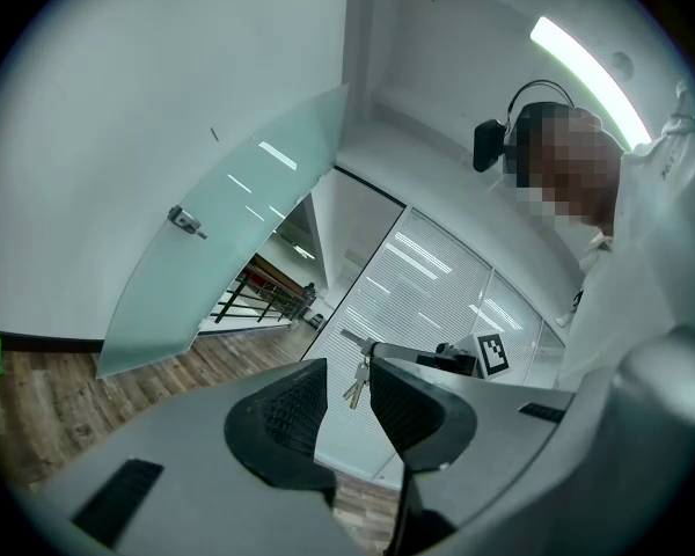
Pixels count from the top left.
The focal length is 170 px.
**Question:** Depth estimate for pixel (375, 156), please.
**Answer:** about 1.65 m

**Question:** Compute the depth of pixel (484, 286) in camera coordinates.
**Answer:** about 1.55 m

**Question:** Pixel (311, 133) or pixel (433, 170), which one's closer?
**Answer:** pixel (311, 133)

